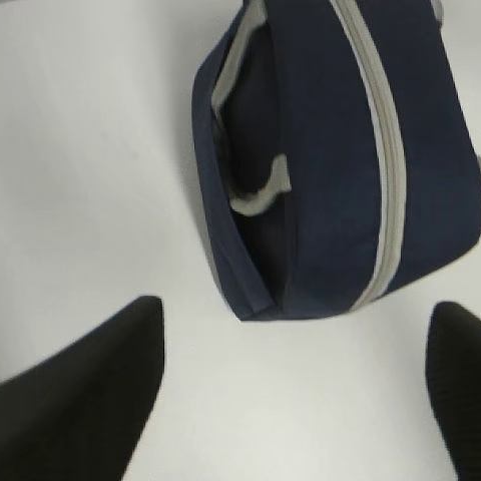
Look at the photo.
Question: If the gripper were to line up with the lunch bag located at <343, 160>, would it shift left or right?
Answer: right

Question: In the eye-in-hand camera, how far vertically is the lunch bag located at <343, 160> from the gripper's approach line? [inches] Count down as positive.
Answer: -0.4

